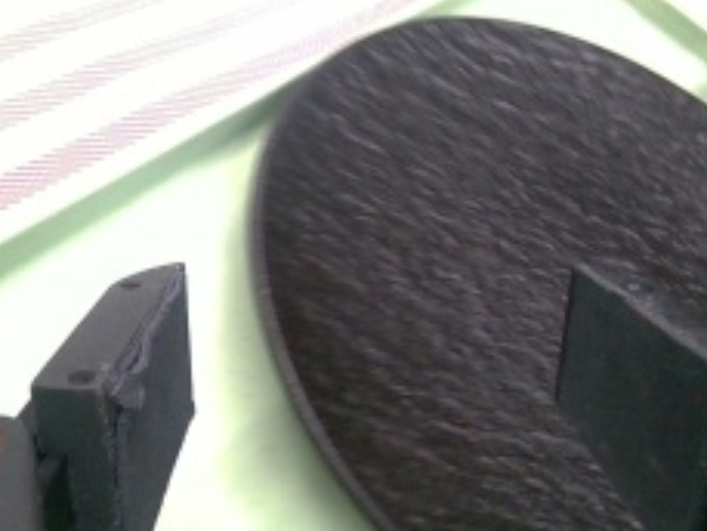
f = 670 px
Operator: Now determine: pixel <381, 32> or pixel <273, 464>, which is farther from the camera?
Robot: Pixel <381, 32>, it's more distant.
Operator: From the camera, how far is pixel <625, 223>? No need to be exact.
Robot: 226 mm.
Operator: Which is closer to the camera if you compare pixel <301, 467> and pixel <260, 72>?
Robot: Pixel <301, 467>, it seems.
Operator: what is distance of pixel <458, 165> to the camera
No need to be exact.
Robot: Roughly 212 mm.
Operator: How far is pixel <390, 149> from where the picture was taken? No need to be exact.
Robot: Depth: 202 mm.
